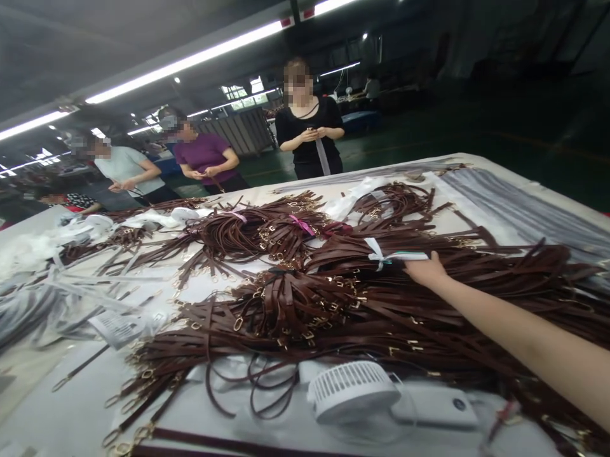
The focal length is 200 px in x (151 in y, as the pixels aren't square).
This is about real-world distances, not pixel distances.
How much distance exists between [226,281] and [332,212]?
2.349 ft

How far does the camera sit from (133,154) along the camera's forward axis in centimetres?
173.4

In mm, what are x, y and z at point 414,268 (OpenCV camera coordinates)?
(291, 145, 571)

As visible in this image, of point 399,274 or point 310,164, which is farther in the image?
point 310,164

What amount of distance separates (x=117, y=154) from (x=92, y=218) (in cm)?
82.2

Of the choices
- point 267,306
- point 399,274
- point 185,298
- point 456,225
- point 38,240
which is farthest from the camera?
point 38,240

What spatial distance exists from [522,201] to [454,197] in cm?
23.1

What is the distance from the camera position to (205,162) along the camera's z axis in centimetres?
162.2

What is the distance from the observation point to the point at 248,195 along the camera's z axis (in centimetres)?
166.6

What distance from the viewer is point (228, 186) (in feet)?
5.654

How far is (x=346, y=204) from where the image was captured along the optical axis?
3.765 ft

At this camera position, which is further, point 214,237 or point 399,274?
point 214,237

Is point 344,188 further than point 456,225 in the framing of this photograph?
Yes

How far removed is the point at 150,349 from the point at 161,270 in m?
0.539

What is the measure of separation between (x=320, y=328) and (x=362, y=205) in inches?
31.32

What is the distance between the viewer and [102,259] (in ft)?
4.141

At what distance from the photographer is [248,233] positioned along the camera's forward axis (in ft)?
3.597

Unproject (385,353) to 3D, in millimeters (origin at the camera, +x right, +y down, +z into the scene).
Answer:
(192, 406, 504)

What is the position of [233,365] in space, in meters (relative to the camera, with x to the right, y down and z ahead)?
(-0.204, 0.522, 0.550)

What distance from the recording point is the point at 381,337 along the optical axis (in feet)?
1.775

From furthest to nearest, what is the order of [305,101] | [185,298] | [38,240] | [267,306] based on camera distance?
[38,240], [305,101], [185,298], [267,306]

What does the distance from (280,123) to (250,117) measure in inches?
223.39

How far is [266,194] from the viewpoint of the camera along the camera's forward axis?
160.8cm
